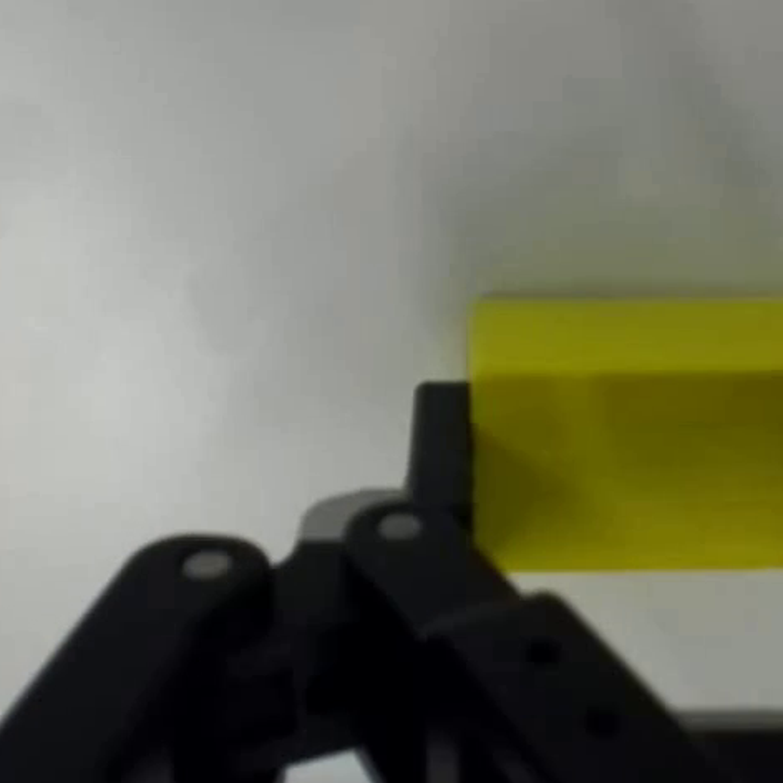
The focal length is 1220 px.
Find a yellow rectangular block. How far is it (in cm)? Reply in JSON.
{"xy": [705, 432], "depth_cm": 14.9}
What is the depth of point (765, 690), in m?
0.19
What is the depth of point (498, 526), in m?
0.15
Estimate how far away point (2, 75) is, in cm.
16.7
